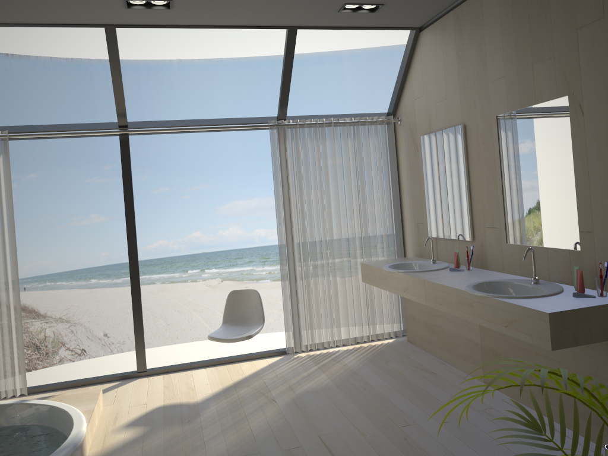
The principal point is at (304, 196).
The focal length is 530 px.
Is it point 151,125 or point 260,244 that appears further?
point 260,244

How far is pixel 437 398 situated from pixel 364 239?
172 centimetres

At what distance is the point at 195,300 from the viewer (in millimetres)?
14594

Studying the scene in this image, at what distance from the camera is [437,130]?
4.31 metres

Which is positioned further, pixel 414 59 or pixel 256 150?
pixel 256 150

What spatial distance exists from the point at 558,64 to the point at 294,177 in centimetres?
237

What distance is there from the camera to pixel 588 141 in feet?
9.18

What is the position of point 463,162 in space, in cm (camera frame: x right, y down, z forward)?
(119, -25, 393)

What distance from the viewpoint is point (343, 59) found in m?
15.0

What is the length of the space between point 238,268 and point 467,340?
11413mm

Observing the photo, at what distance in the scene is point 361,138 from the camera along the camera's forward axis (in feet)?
15.9

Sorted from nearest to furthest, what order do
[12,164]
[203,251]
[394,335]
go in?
1. [394,335]
2. [12,164]
3. [203,251]

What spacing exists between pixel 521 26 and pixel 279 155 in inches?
88.4

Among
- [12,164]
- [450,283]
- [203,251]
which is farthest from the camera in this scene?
[203,251]

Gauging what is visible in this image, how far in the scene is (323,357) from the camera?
4.58 meters

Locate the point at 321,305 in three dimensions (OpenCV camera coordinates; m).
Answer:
(0.16, 0.99, 4.77)

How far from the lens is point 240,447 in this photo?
2995mm

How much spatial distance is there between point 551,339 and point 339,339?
2.56 metres

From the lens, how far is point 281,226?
4.65 metres

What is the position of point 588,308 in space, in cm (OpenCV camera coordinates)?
(134, 53, 248)

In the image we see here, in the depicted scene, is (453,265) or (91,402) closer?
(91,402)

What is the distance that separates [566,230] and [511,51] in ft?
3.88

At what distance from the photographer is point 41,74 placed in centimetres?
1337
